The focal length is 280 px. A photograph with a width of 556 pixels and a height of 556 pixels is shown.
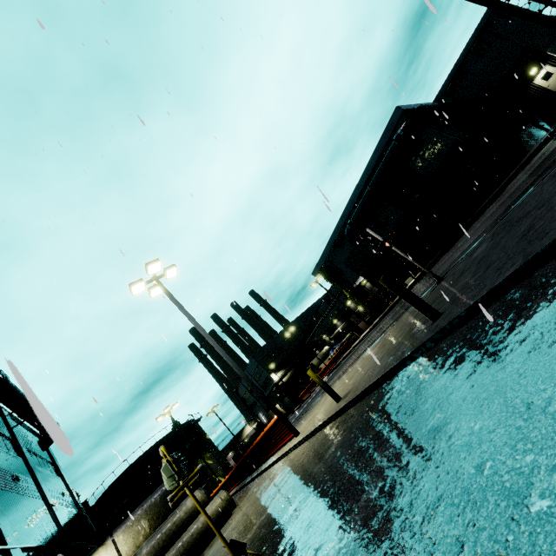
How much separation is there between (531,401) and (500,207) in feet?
47.2

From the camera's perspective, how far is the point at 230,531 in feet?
27.9

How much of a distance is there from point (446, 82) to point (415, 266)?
1558 inches

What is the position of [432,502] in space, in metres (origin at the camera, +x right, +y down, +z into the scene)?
(1.00, 1.45, 1.80)

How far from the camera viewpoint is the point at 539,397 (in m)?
1.69

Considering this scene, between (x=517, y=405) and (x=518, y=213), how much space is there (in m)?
5.90

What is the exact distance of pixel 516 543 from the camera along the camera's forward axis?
117cm

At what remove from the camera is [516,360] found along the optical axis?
2180mm

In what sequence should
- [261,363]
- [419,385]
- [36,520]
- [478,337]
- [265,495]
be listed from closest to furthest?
[478,337]
[419,385]
[265,495]
[36,520]
[261,363]

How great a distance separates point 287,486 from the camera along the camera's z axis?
6.16 meters

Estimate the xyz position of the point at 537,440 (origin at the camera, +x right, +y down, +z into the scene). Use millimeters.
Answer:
(1370, 856, 1469)

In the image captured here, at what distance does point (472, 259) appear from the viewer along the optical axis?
6617mm

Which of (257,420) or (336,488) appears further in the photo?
(257,420)

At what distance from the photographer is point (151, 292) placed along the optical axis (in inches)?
563

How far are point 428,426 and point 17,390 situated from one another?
23381mm

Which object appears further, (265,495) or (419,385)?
(265,495)

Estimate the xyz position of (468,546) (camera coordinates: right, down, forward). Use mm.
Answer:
(928, 1304, 1353)

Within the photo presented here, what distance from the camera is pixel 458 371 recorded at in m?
2.97

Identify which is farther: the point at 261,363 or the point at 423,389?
the point at 261,363

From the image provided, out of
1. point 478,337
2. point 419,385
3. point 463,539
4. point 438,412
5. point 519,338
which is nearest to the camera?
point 463,539

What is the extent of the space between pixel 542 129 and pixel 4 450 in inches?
1574

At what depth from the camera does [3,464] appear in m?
14.5

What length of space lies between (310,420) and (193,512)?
6.34 meters
